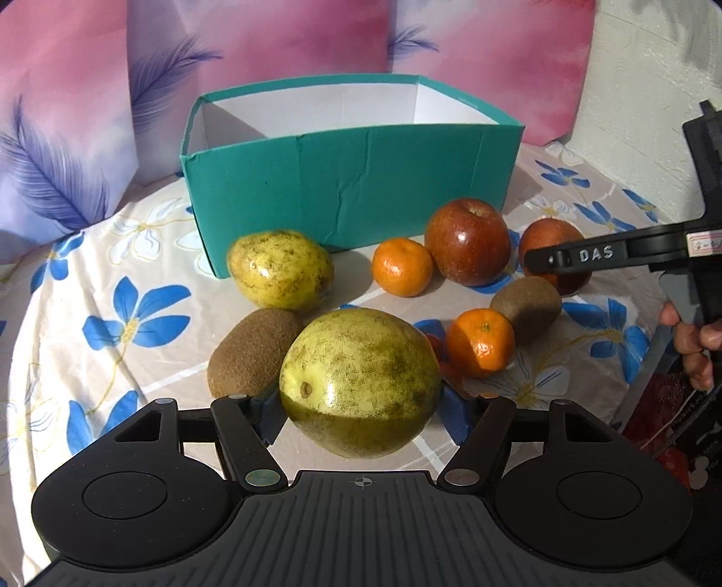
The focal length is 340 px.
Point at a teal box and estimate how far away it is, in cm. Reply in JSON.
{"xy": [349, 160], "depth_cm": 21.4}
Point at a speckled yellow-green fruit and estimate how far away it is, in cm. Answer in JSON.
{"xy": [359, 384], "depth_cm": 10.6}
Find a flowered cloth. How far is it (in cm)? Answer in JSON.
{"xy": [116, 316], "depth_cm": 22.2}
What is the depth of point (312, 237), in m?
0.254
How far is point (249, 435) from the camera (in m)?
0.078
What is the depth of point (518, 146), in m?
0.257
